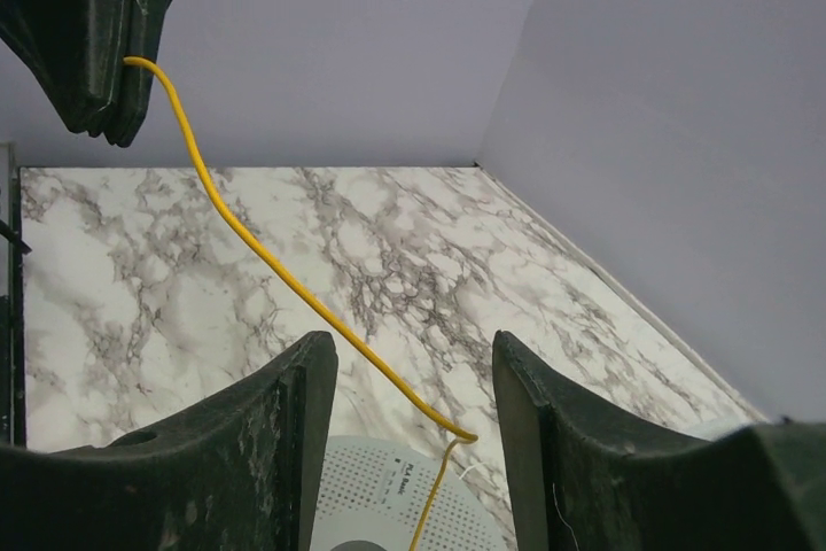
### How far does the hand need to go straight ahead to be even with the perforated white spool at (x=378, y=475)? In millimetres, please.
32

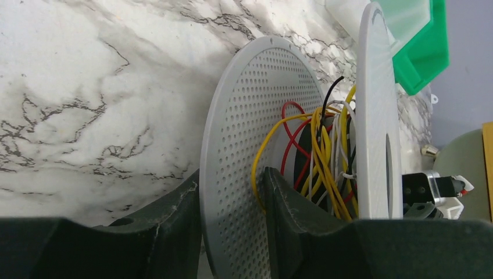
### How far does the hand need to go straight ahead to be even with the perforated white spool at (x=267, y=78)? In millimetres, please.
55

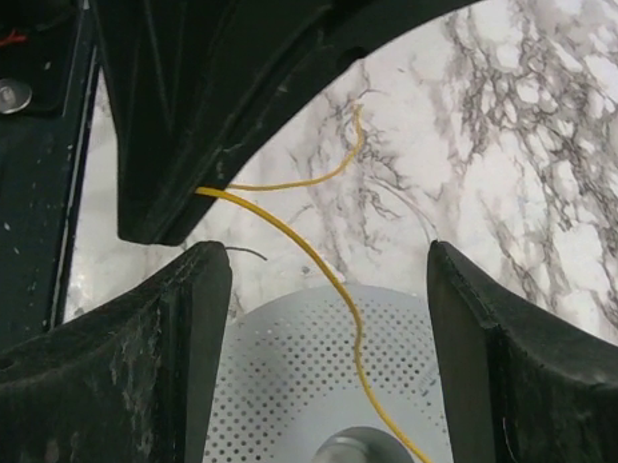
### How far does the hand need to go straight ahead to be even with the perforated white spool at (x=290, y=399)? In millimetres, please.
16

